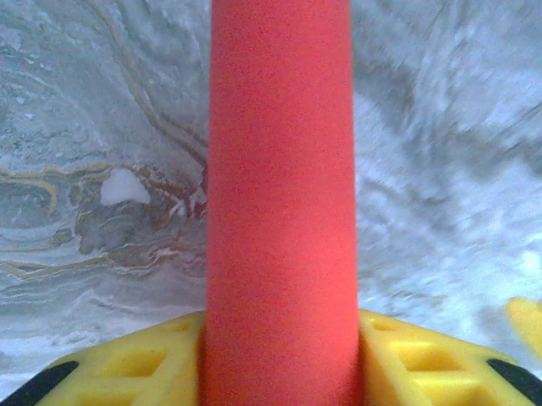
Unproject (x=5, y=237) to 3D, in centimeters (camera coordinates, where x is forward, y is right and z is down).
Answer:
(13.7, -11.3, 1.4)

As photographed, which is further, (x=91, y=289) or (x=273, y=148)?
(x=91, y=289)

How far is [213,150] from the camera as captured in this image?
0.079m

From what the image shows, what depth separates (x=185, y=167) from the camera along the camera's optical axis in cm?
17.0

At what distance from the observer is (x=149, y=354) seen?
7.1 centimetres

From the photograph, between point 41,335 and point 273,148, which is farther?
point 41,335

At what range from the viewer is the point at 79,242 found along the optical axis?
0.490ft

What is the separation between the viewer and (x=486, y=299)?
0.950 feet

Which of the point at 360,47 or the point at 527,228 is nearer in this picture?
the point at 360,47

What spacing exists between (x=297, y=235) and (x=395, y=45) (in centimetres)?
21.6

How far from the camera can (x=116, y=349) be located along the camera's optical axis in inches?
2.72

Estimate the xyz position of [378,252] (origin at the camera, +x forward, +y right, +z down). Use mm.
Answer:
(230, 71, 34)

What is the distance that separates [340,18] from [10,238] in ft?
0.499

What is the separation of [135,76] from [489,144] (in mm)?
283

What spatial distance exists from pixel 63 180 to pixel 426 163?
0.233m

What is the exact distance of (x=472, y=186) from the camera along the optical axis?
0.905 ft

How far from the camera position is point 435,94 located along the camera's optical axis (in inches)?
9.93

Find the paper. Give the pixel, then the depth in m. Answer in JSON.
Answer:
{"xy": [279, 211], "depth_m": 0.070}
